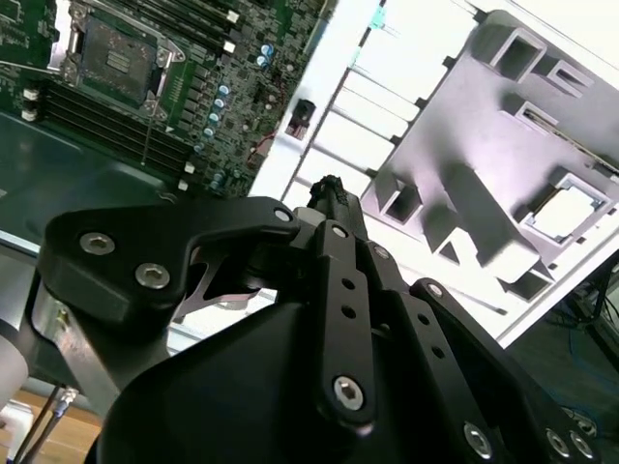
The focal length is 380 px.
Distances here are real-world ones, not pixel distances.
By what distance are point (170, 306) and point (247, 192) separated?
31.6cm

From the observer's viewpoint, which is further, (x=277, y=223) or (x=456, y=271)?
(x=456, y=271)

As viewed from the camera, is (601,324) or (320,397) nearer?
(320,397)

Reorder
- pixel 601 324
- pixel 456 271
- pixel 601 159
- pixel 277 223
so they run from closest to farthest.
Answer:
pixel 277 223 < pixel 601 159 < pixel 456 271 < pixel 601 324

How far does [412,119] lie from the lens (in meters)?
0.353

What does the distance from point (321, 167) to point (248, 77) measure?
0.110 metres

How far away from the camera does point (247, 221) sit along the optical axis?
10.6 cm

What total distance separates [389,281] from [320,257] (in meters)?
0.024

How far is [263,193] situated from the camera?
8.35 inches

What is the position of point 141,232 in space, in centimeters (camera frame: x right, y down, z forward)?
(-3.7, 0.1, 8.4)

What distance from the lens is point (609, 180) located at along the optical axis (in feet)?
1.185

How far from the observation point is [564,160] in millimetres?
356

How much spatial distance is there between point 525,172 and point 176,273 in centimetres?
37.6

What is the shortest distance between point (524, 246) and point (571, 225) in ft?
0.566

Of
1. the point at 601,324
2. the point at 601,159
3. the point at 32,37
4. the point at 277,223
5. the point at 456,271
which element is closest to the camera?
the point at 277,223

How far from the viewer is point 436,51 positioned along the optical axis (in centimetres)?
32.2

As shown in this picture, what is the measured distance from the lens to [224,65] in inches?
12.67

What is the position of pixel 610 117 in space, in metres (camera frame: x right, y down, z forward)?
(0.266, -0.098, 0.333)

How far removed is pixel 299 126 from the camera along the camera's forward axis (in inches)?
7.58

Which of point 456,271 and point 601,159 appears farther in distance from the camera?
point 456,271

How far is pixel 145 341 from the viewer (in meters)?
0.076

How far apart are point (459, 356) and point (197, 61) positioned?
1.017ft

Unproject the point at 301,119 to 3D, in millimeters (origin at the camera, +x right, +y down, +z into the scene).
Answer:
(-3, -55, 191)
